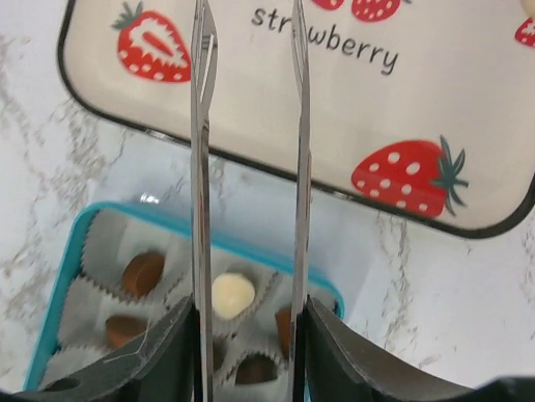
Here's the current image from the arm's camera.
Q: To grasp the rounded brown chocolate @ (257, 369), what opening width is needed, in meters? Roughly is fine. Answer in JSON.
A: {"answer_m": 0.03}
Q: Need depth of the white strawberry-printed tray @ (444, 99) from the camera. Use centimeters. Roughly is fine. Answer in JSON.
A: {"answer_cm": 29}
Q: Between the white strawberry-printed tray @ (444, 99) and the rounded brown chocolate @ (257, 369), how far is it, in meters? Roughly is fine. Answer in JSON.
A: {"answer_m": 0.24}
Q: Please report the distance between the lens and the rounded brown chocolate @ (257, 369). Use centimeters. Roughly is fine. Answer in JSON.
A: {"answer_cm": 30}
